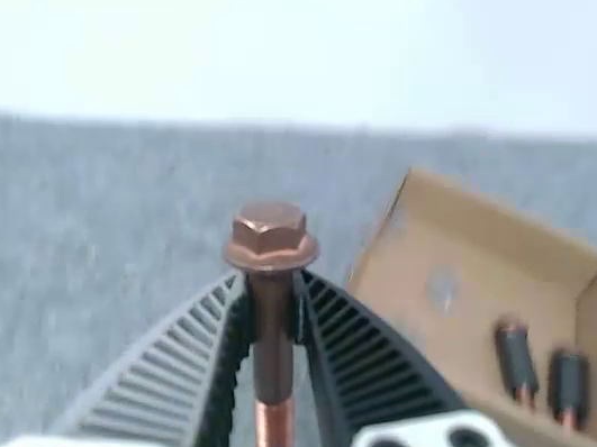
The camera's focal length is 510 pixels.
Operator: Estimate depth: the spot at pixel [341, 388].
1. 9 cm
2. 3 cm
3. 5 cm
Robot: 1
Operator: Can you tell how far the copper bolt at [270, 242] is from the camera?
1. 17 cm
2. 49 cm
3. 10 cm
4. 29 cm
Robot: 3
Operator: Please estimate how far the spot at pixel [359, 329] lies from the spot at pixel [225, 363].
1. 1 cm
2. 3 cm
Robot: 2
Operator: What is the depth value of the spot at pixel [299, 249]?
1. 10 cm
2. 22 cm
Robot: 1
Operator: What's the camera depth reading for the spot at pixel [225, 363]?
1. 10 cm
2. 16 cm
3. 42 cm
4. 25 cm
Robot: 1
